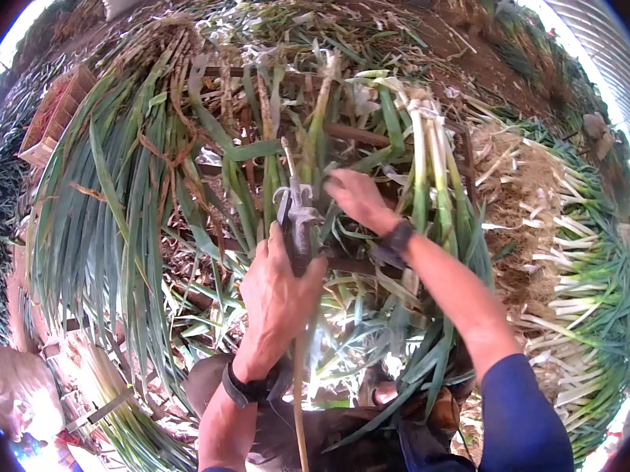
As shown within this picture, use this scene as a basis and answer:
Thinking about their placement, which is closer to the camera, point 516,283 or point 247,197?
point 247,197

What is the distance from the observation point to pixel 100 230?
0.360 metres

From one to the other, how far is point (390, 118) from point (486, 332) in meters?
0.581

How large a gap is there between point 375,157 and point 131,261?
607mm

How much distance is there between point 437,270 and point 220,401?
0.345 m

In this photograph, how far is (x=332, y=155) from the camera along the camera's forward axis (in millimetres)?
855

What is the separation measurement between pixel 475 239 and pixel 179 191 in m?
0.735

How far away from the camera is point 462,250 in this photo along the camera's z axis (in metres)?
0.544

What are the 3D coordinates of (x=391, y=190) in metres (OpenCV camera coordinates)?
(0.324, -0.193, 0.984)

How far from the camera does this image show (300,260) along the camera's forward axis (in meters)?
0.313

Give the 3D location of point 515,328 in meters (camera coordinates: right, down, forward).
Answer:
(0.746, 0.338, 0.616)

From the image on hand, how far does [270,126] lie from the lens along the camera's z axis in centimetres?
53.1

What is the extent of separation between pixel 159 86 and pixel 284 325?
0.642m

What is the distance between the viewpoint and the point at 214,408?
235 mm

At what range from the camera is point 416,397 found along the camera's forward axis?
428 mm

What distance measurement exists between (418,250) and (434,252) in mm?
25

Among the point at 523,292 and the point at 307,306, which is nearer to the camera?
the point at 307,306

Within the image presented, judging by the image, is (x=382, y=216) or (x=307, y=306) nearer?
(x=307, y=306)

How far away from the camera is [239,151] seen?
19.30 inches

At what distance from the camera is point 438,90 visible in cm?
114.0

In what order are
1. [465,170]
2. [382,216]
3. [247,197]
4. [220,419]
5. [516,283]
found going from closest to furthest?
[220,419], [382,216], [247,197], [465,170], [516,283]

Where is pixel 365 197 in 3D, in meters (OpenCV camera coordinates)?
(0.082, -0.063, 0.386)

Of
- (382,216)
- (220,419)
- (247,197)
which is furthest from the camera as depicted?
(247,197)
